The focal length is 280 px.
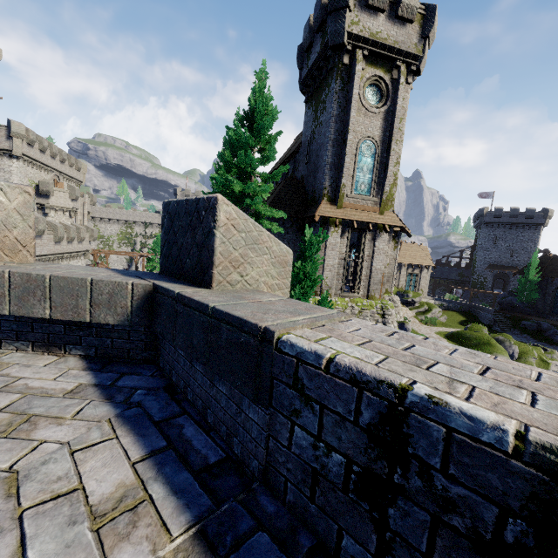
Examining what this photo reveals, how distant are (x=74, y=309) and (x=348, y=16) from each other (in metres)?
22.8

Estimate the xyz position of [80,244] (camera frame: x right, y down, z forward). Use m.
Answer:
(-26.50, -4.60, 37.28)

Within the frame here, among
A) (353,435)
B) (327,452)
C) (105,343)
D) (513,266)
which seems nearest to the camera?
(353,435)

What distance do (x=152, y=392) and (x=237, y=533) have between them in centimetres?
166

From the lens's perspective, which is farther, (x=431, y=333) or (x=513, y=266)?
(x=513, y=266)

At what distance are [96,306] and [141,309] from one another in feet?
1.64

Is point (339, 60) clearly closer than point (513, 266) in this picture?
Yes

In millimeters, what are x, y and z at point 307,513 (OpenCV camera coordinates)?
(161, 1327, 1581)

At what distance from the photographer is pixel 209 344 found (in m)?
2.27

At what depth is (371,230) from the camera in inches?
803

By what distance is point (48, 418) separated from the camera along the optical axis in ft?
7.54

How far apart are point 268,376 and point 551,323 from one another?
5012 cm

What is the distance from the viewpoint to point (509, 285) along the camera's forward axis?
57531 millimetres

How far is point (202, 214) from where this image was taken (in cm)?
300

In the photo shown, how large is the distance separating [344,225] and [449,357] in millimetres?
18995

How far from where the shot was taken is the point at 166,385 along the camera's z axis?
2.99 metres

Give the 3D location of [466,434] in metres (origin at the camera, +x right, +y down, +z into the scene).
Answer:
(0.70, 0.58, 1.03)

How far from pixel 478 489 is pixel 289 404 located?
933mm

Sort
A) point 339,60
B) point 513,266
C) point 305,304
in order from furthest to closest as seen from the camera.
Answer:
point 513,266
point 339,60
point 305,304

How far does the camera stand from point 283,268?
3615mm

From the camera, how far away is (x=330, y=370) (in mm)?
1458

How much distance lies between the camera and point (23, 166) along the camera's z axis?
37.3 meters

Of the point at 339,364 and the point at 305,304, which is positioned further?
the point at 305,304
